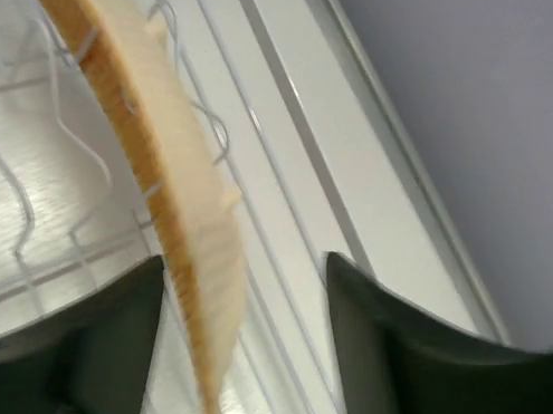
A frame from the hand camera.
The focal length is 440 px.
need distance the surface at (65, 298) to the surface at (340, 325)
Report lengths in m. 0.181 metres
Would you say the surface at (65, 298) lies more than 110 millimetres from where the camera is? yes
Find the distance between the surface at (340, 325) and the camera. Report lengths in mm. 120 millimetres
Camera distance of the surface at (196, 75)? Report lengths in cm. 30.7 centimetres
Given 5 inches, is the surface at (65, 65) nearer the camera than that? no
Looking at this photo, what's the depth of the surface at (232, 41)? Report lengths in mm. 327 millimetres
